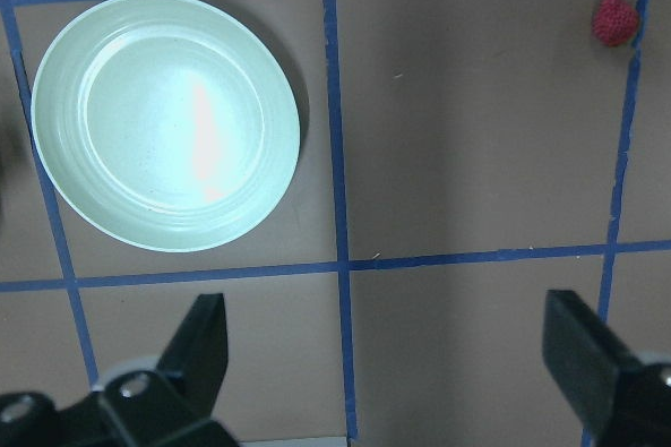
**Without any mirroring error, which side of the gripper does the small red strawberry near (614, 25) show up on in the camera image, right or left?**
right

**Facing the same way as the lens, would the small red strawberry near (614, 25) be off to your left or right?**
right

